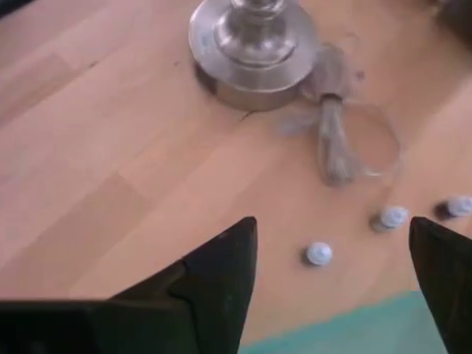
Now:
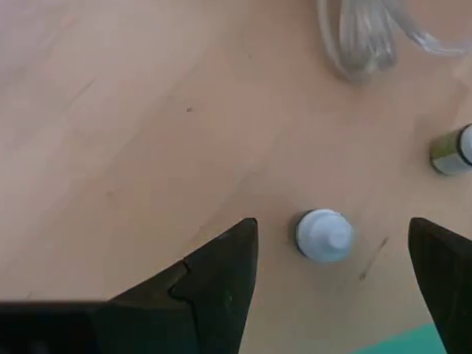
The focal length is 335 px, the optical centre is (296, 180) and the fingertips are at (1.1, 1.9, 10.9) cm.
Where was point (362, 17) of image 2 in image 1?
[338, 158]
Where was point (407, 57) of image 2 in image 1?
[358, 176]
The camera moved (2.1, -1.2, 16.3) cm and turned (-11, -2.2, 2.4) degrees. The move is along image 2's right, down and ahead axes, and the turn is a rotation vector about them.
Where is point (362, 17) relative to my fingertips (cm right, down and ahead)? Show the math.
Match in image 1: (338, 158)
Lens distortion: small
With the camera's turn undone = (338, 158) rotated by (11, 2.2, -2.4) degrees = (350, 89)
Disparity in y = 89 - 17 = 72 px
Pixels from centre = 89 - 180 = -91 px
Depth = (focal length * move down - pixels from centre * move ahead) / disparity = (335 * (-1.2) - (-91) * 16.3) / 72 = (-402 - (-1483.3)) / 72 = 1081.3 / 72 = 15.0 cm
Right of the camera = (x - centre x) * depth / focal length = (362 - 296) * 15.0 / 335 = 3.0 cm
Down from the camera = (y - centre y) * depth / focal length = (17 - 180) * 15.0 / 335 = -7.3 cm
Offset = (right, down, depth) - fingertips = (3.0, -7.3, 15.0) - (1.1, 1.9, 10.9) = (1.9, -9.2, 4.1) cm
Would the fingertips close on that exact spot? no
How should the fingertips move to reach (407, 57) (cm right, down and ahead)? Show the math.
Match in image 1: (358, 176)
Lens distortion: small
With the camera's turn undone = (358, 176) rotated by (11, 2.2, -2.4) degrees = (371, 107)
Disparity in y = 107 - 57 = 50 px
Pixels from centre = 107 - 180 = -73 px
Depth = (focal length * move down - pixels from centre * move ahead) / disparity = (335 * (-1.2) - (-73) * 16.3) / 50 = (-402 - (-1189.9)) / 50 = 787.9 / 50 = 15.8 cm
Right of the camera = (x - centre x) * depth / focal length = (407 - 296) * 15.8 / 335 = 5.2 cm
Down from the camera = (y - centre y) * depth / focal length = (57 - 180) * 15.8 / 335 = -5.8 cm
Offset = (right, down, depth) - fingertips = (5.2, -5.8, 15.8) - (1.1, 1.9, 10.9) = (4.1, -7.7, 4.9) cm
Would the fingertips close on that exact spot? no
